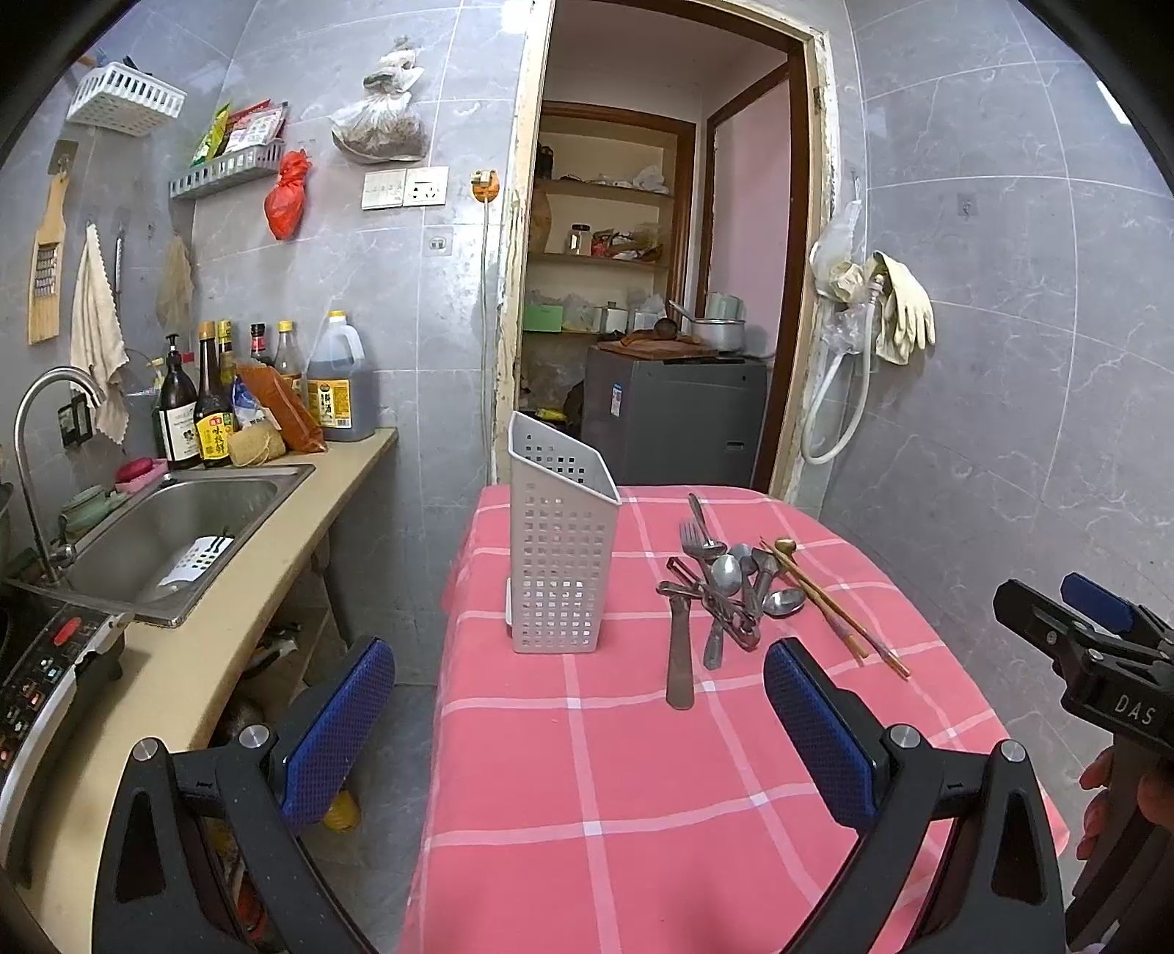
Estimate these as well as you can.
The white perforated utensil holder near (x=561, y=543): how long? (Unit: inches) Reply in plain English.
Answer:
The real-world length of the white perforated utensil holder near (x=561, y=543) comes to approximately 7.2 in.
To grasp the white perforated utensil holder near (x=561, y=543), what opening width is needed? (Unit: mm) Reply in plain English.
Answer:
To fit around the white perforated utensil holder near (x=561, y=543), the fingers should spread 71 mm.
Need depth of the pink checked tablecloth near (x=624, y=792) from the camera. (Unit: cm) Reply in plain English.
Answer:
The pink checked tablecloth near (x=624, y=792) sits 22.7 cm from the camera.
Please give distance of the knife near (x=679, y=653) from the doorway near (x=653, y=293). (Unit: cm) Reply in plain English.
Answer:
In the real scene, the knife near (x=679, y=653) and the doorway near (x=653, y=293) are separated by 214.5 cm, point to point.
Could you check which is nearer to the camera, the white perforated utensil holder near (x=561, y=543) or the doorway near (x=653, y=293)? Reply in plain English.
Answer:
Checking the white perforated utensil holder near (x=561, y=543) against the doorway near (x=653, y=293), the one with less depth is the white perforated utensil holder.
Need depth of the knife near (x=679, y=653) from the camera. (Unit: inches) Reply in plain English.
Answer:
Relative to the camera, the knife near (x=679, y=653) sits at a depth of 14.0 in.
